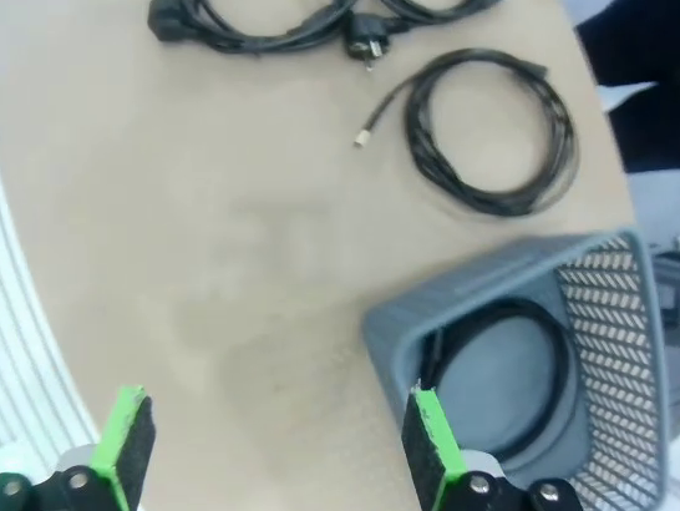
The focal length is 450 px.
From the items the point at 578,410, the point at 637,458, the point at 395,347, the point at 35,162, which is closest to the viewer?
the point at 395,347

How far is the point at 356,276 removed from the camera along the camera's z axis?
1.253 feet

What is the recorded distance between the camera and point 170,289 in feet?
1.155

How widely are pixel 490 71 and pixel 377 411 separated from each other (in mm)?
337

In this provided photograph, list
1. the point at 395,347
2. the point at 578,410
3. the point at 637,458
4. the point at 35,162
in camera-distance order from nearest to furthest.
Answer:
the point at 395,347, the point at 35,162, the point at 637,458, the point at 578,410

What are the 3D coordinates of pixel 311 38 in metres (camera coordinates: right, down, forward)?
(-0.023, -0.179, 0.344)

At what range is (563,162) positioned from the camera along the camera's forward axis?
0.404m

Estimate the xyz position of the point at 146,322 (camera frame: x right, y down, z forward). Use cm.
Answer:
(-16.0, 5.4, 34.9)

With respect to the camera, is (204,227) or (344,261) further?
(344,261)

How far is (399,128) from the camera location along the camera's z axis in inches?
15.08

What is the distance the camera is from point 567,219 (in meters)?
0.422

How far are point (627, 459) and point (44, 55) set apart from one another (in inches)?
27.45

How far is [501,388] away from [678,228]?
65.42 inches

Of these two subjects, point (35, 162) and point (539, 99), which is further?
point (539, 99)

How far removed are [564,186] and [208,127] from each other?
342mm

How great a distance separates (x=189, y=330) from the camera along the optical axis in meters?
0.357

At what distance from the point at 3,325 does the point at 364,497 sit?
374 millimetres

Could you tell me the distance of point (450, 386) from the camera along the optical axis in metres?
0.401

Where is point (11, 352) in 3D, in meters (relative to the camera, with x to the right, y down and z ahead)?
(-0.295, 0.083, 0.325)

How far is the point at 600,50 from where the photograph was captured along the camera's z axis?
0.732 metres

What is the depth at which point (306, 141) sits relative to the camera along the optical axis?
0.368m

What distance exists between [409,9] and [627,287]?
1.005ft

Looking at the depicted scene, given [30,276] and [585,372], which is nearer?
[30,276]
